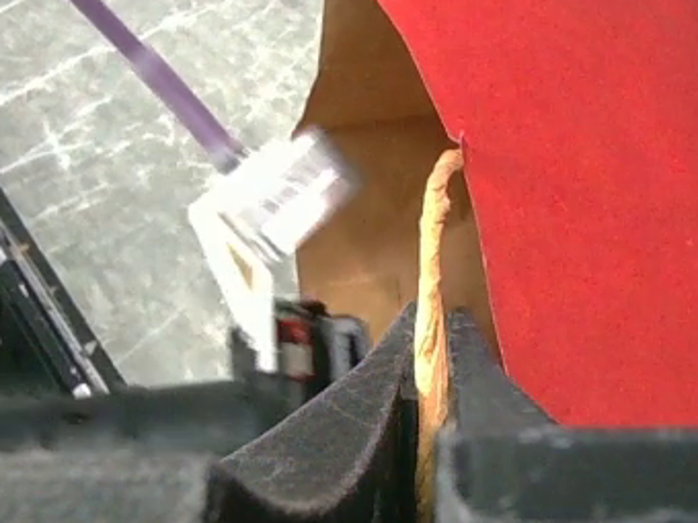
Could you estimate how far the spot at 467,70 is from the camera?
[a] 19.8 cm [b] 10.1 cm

[a] 19.8 cm

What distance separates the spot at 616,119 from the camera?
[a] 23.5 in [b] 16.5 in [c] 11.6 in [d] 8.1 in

[d] 8.1 in

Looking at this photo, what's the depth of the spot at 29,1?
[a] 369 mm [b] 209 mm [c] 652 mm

[c] 652 mm

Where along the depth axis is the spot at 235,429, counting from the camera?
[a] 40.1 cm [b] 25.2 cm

[b] 25.2 cm

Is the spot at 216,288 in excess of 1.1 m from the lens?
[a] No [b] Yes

[a] No

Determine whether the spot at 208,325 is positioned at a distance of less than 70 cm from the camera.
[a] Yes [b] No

[a] Yes

